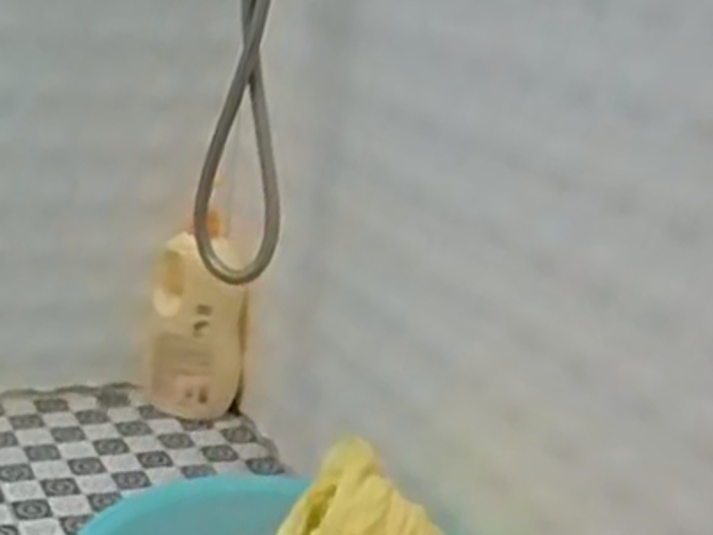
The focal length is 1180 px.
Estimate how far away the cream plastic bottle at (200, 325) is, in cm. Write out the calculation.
Edge pixels: (190, 233), (176, 416)
Physical size ≈ 19.0 cm
Size in pixels = √((190 − 176)² + (416 − 233)²) = 184 px
Distance from the camera = focal length × physical size / size in pixels = 1180 × 19.0 / 184 = 121.8 cm
